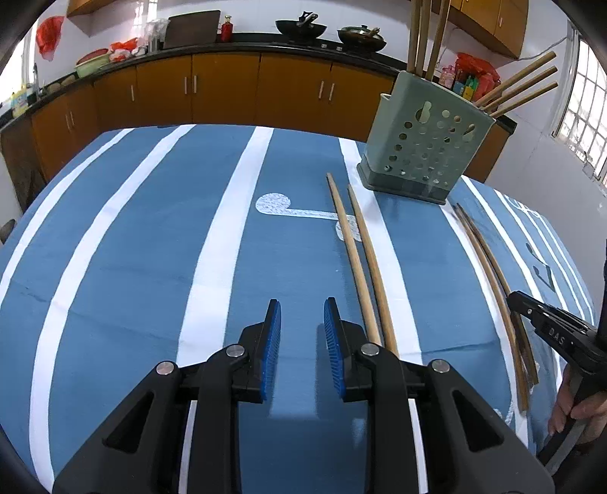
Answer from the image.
Give me the range from the camera to pixel (x=369, y=94). Tell me briefly.
Depth: 111.4 cm.
Which has the lower depth value, pixel (x=222, y=83) or pixel (x=117, y=259)? Tell me briefly.
Pixel (x=117, y=259) is the nearer one.
In this image, is pixel (x=210, y=294) over 20 cm away from the camera?
No.
Find the depth of pixel (x=210, y=105). Tell me briefly.
That's 109.9 cm.
